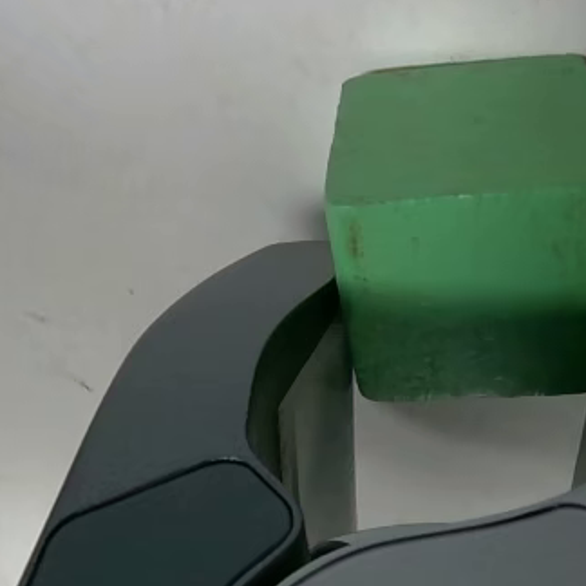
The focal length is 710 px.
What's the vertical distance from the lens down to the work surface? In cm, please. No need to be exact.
11 cm
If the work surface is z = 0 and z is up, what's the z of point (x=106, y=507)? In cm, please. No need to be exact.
8 cm
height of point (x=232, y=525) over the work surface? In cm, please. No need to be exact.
8 cm
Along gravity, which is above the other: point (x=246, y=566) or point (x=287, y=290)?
point (x=246, y=566)
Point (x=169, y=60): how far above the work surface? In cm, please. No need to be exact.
0 cm
